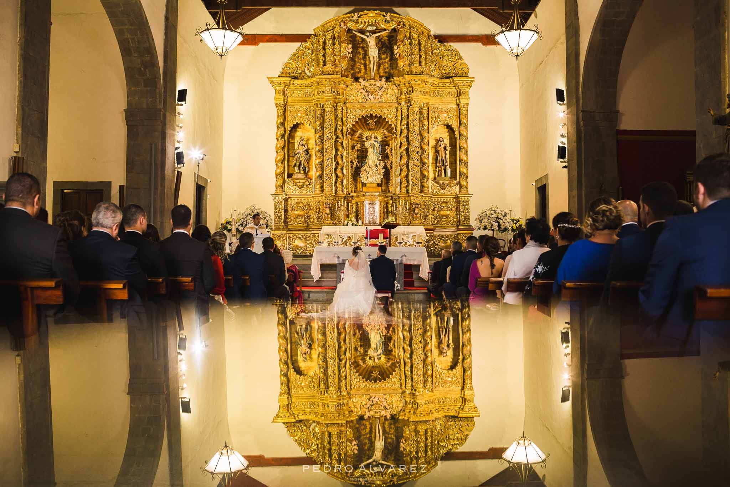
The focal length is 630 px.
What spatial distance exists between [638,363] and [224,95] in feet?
55.2

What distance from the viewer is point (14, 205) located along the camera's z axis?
165 inches

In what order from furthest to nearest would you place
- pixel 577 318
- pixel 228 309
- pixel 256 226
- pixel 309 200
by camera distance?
pixel 309 200, pixel 256 226, pixel 228 309, pixel 577 318

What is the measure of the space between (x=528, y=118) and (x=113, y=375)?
15.5m

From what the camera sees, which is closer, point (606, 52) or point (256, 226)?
point (606, 52)

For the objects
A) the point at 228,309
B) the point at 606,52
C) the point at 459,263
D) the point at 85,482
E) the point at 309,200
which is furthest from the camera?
the point at 309,200

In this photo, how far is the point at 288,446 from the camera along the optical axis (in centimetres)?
149

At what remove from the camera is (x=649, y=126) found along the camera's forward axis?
11.9 m

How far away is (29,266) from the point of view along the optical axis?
414cm

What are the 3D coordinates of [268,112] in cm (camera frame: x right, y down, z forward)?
(-278, -378, 1816)

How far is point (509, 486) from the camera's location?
118 centimetres

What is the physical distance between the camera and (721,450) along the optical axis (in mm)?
1385

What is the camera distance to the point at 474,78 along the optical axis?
16875mm

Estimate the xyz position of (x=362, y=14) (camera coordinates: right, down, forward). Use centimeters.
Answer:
(-6, -616, 1698)

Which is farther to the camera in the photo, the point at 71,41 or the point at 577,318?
the point at 71,41

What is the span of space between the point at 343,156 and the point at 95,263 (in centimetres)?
1245

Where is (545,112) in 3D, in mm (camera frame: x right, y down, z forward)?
(4198, -3042, 14641)

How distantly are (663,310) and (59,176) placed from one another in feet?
37.1

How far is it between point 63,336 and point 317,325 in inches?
72.3

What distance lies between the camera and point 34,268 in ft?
13.6

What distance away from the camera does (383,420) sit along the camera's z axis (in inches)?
68.0

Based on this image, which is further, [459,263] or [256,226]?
[256,226]

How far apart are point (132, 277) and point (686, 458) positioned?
4.54 m
